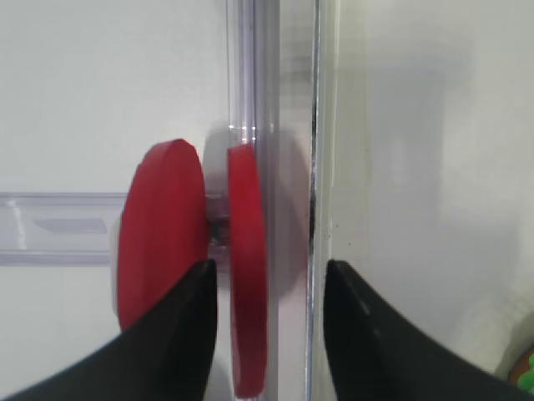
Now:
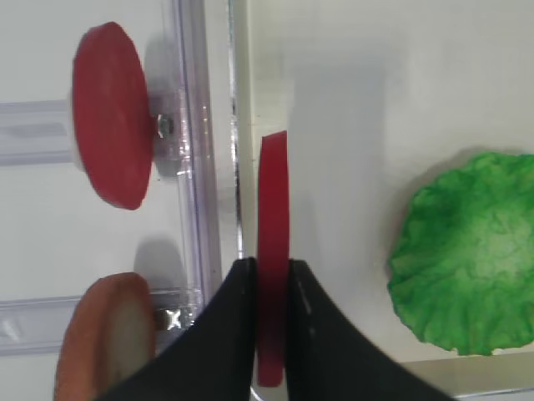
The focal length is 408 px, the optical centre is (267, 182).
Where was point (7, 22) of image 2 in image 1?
[49, 104]
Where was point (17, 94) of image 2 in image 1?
[55, 185]
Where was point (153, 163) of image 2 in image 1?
hidden
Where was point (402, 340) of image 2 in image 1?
out of view
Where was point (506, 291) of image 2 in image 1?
out of view
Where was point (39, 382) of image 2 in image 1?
out of view
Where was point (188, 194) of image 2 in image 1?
hidden
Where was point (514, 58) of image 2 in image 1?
out of view
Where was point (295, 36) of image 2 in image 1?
[390, 133]
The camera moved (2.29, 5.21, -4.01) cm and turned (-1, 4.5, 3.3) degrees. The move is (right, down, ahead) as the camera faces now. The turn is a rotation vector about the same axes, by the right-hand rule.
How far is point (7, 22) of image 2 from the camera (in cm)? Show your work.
Same point in image 1: (49, 104)
Lens distortion: small
Without the rotation = (49, 104) rotated by (1, -4.5, -3.3) degrees = (0, 107)
Shift in y = 107 − 22 = 85 px
Pixels from centre = 107 − 182 = -75 px
Depth = (focal length × move down − pixels from centre × move ahead) / shift = (408 × 5.21 − (-75) × (-4.01)) / 85 = (2125.68 − 300.75) / 85 = 1824.93 / 85 = 21.5 cm
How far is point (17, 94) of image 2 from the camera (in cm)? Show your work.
Same point in image 1: (55, 185)
Lens distortion: small
Without the rotation = (55, 185) rotated by (1, -4.5, -3.3) degrees = (13, 192)
Shift in y = 192 − 94 = 98 px
Pixels from centre = 192 − 182 = 10 px
Depth = (focal length × move down − pixels from centre × move ahead) / shift = (408 × 5.21 − 10 × (-4.01)) / 98 = (2125.68 − (-40.1)) / 98 = 2165.78 / 98 = 22.1 cm
